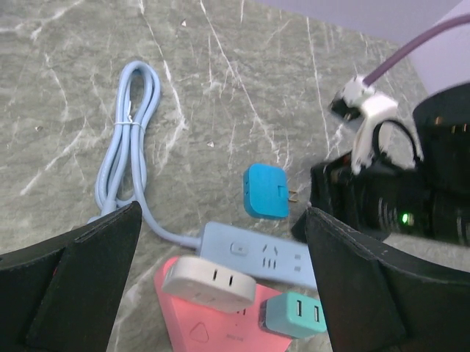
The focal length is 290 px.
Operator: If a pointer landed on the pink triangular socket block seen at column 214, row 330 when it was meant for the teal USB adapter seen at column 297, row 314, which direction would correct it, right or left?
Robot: right
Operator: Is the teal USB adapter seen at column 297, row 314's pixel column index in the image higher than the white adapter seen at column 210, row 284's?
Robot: yes
